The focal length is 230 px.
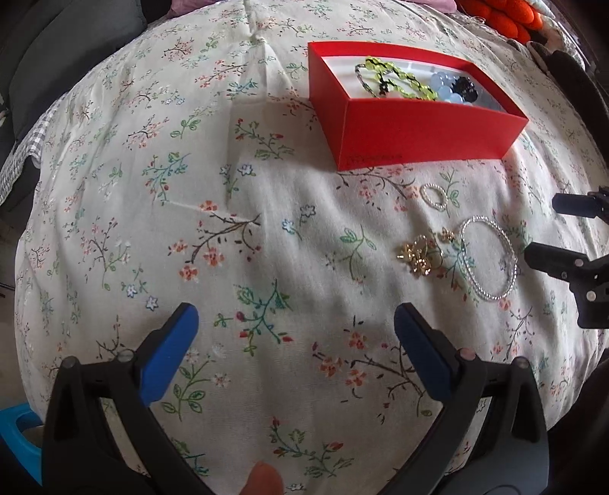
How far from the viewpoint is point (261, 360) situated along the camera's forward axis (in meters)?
0.11

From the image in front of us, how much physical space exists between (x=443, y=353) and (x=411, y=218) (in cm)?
9.1

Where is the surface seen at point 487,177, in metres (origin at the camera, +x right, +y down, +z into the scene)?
(0.162, -0.052, 0.142)

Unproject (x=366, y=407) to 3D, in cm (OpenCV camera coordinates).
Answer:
(3.7, 8.6, 9.3)

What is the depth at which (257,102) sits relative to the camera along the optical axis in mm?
173

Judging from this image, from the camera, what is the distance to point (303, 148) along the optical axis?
0.16m

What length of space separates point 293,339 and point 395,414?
0.07 m

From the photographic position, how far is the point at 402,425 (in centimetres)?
8.6

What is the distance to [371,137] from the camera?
0.402 feet

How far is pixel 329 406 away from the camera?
0.10 metres

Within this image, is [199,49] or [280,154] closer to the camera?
[280,154]

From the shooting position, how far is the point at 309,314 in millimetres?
118

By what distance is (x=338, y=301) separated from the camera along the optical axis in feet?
0.39

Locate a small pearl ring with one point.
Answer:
[434,196]

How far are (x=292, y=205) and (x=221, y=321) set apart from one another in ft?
0.26

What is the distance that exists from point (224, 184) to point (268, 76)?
137mm

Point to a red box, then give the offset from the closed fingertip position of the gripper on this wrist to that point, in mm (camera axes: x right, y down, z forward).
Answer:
(426, 129), offset (83, -104, -12)

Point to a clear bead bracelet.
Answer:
[488,258]

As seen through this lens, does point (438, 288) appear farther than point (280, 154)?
No

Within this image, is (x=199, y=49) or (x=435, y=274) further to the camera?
(x=199, y=49)
